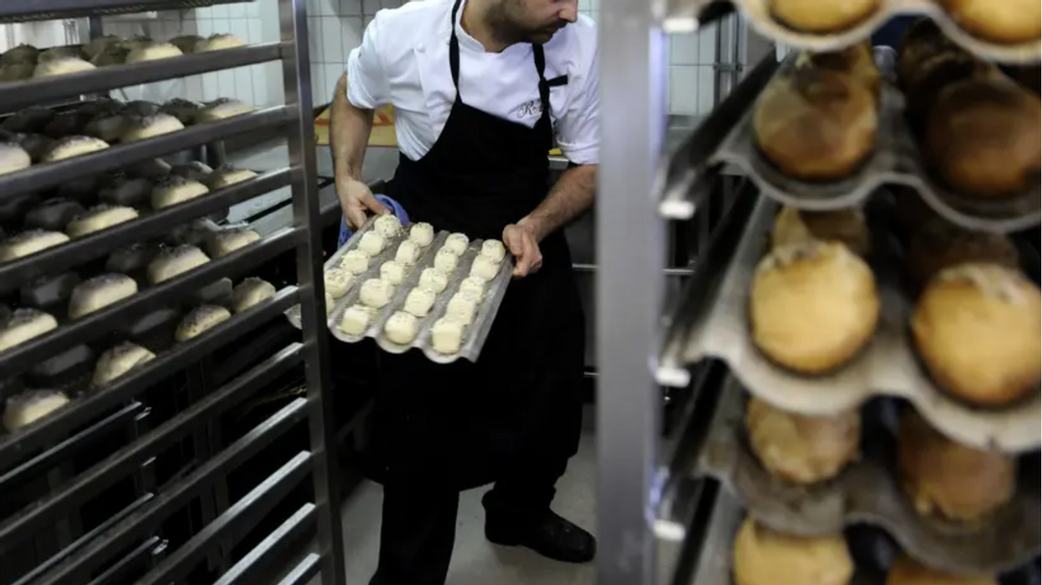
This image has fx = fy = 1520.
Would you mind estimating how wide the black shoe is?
0.4 ft
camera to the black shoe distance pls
12.2 ft
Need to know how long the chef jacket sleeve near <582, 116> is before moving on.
0.9 ft
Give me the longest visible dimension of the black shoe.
0.9 ft
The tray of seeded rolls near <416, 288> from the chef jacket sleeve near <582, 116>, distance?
2.0 ft
